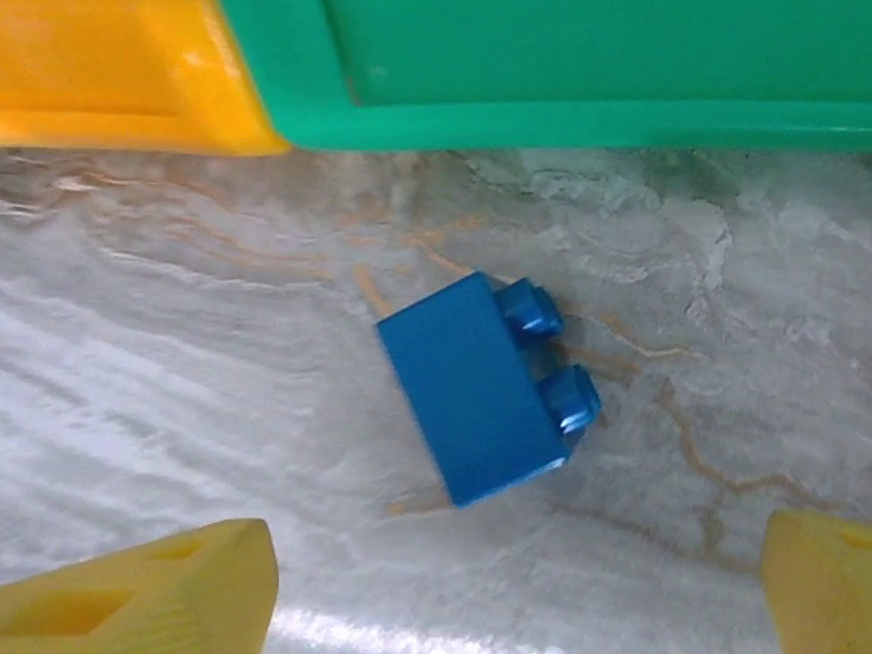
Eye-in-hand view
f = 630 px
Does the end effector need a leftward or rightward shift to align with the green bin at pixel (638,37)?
Right.
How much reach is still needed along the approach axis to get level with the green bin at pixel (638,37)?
Approx. 2.0 cm.
